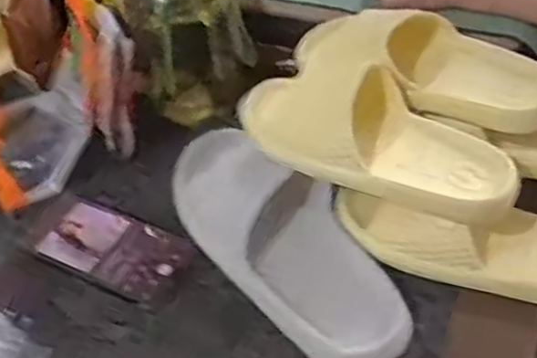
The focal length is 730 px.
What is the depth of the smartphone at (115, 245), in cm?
67.2
